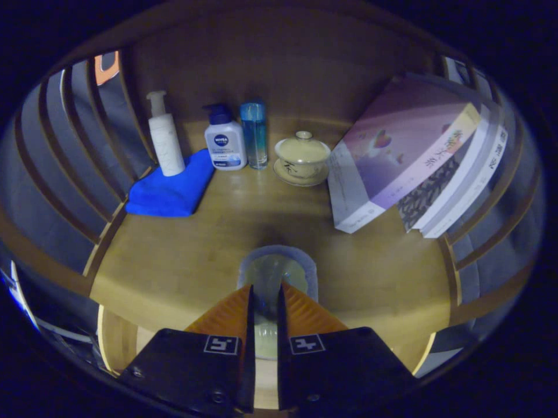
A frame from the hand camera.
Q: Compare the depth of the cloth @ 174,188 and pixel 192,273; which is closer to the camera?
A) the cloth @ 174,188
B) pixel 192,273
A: B) pixel 192,273
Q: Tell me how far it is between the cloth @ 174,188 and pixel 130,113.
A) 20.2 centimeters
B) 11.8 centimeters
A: A) 20.2 centimeters
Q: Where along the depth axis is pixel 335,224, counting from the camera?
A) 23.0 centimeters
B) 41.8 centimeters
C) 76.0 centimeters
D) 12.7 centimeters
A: A) 23.0 centimeters
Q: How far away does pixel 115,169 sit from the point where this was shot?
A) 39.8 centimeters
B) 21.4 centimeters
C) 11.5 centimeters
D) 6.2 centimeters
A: B) 21.4 centimeters
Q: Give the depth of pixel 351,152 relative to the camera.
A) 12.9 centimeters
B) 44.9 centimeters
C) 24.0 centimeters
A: C) 24.0 centimeters
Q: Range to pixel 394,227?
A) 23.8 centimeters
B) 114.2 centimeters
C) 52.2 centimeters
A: A) 23.8 centimeters
